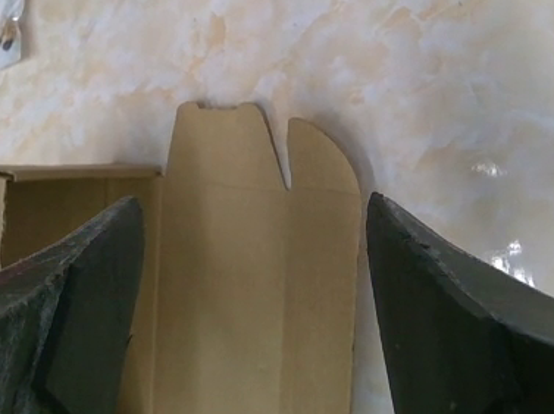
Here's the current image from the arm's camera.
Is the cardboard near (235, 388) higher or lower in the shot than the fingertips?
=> lower
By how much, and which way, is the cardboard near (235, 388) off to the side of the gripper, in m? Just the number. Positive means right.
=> -0.016
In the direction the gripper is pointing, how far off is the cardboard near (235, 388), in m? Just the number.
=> 0.015
